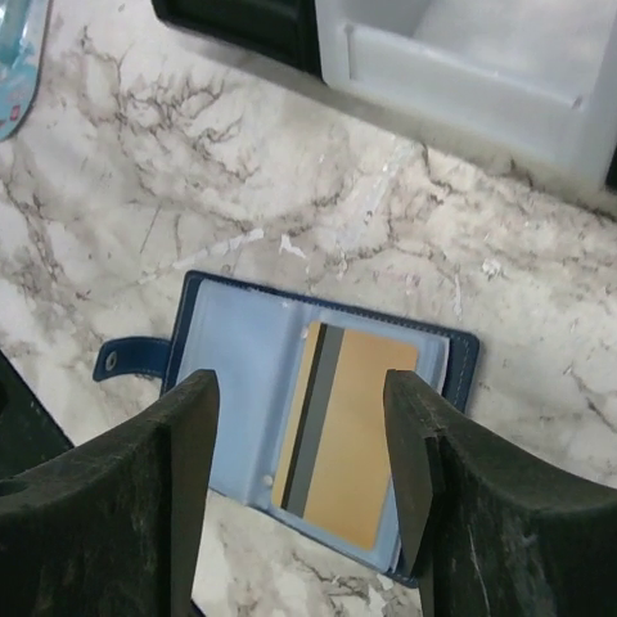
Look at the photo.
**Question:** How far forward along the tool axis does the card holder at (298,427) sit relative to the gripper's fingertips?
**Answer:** Still 1.5 inches.

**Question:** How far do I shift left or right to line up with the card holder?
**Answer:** It comes to 0.2 inches to the left.

